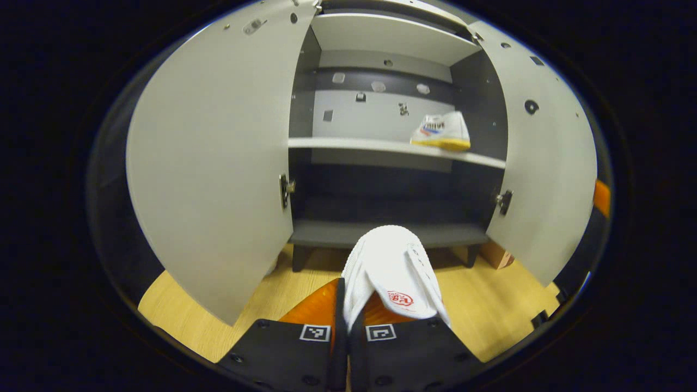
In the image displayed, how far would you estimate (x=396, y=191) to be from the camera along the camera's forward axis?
1.846 ft

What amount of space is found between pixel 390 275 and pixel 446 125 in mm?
285

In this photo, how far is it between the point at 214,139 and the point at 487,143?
21.75 inches

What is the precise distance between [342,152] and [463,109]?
45.5 cm

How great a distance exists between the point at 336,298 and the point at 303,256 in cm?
29.0

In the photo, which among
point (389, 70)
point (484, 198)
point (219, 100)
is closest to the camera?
point (219, 100)

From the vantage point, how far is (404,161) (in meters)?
0.53

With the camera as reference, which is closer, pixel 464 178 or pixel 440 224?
pixel 440 224

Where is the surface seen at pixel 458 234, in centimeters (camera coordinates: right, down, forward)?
(24.5, 9.0, 32.2)

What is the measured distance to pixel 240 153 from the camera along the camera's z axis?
0.499 feet

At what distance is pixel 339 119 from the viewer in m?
0.51

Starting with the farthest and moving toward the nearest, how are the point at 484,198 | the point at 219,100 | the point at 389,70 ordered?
the point at 389,70 > the point at 484,198 > the point at 219,100

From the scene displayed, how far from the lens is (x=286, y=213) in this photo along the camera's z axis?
28.9 centimetres

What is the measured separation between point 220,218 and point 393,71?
649 mm

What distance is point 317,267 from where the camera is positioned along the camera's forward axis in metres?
0.38

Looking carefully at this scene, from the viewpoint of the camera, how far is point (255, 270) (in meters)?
0.19

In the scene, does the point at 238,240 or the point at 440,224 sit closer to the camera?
the point at 238,240

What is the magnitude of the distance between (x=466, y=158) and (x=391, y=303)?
0.31 meters

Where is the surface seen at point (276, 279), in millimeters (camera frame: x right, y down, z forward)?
(-158, 202, 324)

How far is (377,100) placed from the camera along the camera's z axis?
0.48m

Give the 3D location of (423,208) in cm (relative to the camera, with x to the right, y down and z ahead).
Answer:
(21.7, 3.0, 46.6)

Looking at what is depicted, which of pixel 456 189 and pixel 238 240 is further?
pixel 456 189

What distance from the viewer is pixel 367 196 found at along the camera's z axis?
0.55 metres
